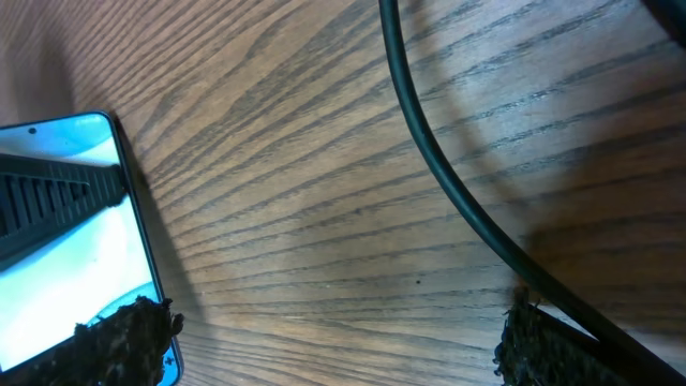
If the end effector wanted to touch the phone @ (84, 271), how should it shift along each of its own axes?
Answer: 13.8 centimetres left / 4.5 centimetres down / 7.8 centimetres forward
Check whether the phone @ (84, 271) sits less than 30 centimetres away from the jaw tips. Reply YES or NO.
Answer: YES
